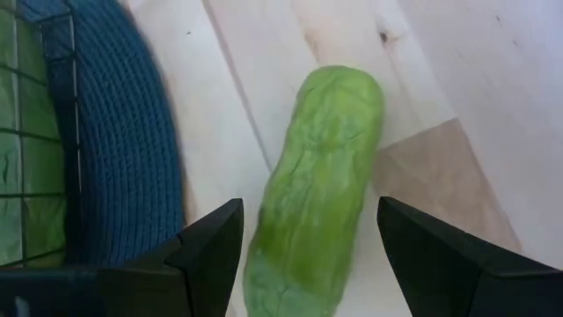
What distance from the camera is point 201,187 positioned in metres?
0.156

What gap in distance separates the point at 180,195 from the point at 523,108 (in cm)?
17.1

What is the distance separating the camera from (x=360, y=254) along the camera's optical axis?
0.443 feet

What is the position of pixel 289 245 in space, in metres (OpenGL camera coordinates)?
(0.002, -0.030, -0.102)

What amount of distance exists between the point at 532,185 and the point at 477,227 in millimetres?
29

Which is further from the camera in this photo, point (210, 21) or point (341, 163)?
point (210, 21)

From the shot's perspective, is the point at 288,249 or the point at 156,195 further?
the point at 156,195

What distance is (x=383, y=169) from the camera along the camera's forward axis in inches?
5.32

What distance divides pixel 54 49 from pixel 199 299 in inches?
8.01

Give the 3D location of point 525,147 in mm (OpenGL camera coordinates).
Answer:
(105, 6, -122)

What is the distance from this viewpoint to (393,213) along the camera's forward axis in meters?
0.092

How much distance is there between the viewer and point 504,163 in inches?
4.87

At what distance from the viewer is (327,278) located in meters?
0.100

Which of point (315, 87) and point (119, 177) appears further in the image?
point (119, 177)

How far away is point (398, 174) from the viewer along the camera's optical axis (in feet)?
0.438

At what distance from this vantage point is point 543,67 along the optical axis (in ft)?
0.403

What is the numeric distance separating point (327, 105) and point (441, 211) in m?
0.074

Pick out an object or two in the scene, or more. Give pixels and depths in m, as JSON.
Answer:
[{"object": "cucumber", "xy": [312, 202], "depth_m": 0.101}]
